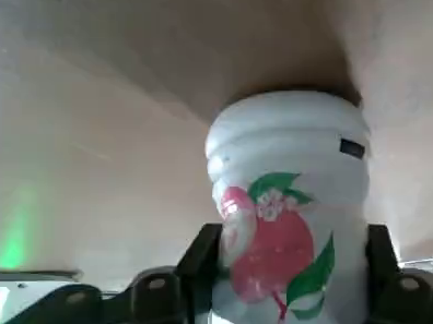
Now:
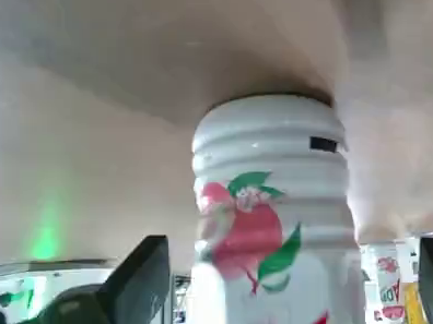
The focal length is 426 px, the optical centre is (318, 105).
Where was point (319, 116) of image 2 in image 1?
[349, 116]
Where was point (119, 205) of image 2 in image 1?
[101, 212]
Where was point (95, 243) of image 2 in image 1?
[69, 253]
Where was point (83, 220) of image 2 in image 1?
[58, 227]
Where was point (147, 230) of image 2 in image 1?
[126, 242]
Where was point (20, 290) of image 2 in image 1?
out of view
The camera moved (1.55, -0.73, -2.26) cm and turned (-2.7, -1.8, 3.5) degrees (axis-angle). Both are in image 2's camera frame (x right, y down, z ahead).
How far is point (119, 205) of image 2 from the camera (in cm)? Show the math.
Match in image 1: (101, 212)
Lens distortion: small
Without the rotation = (101, 212) rotated by (2.7, 1.8, -3.5) degrees = (126, 202)
Parallax in x = 126 - 119 = 7 px, too small to triangulate
Depth by eye ≈ 31.9 cm
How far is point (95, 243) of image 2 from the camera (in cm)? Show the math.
Match in image 1: (69, 253)
Lens distortion: small
Without the rotation = (69, 253) rotated by (2.7, 1.8, -3.5) degrees = (99, 242)
Parallax in x = 99 - 95 = 4 px, too small to triangulate
Depth by eye ≈ 50.9 cm
